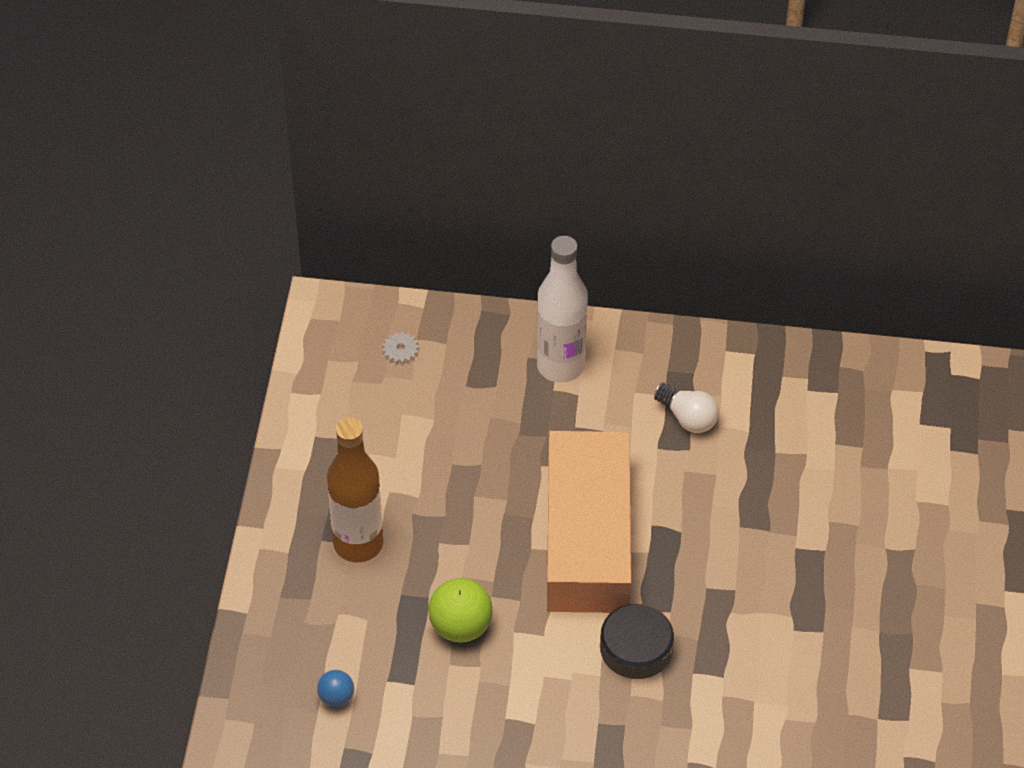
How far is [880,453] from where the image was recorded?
327.8 cm

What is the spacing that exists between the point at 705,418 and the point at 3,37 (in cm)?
186.9

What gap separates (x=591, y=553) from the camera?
311.0cm

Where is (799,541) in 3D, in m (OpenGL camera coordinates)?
(0.343, -0.188, -3.201)

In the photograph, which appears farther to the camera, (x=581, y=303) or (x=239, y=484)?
(x=239, y=484)

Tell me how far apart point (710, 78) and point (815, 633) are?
0.664m

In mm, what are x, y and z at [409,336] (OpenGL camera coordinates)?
(-129, 60, -3372)

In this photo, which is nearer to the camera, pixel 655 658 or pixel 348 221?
pixel 655 658

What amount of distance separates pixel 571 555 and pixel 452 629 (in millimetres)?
164

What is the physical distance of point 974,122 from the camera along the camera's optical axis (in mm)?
3181

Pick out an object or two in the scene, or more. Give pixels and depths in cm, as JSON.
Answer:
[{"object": "can", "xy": [636, 641], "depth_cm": 307.7}, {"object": "ball", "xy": [335, 688], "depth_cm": 303.4}]

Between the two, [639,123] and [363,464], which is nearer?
[363,464]

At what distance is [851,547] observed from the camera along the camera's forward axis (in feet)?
10.486

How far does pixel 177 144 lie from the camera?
4.476 metres

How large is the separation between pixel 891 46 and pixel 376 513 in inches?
31.66

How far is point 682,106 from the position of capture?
322.3 centimetres

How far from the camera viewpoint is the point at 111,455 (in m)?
4.099

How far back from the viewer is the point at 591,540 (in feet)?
10.240
